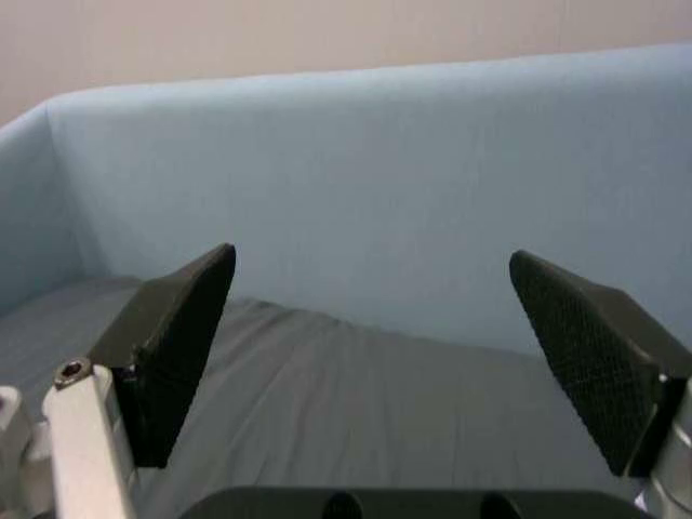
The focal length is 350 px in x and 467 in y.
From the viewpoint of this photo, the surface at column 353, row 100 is 63cm away.
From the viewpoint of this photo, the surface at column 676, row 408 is 7cm away.
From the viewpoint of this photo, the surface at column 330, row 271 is 73cm away.
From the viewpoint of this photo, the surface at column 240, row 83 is 72cm away.
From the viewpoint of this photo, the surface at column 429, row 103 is 59cm away.
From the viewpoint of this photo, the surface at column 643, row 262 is 55cm away.
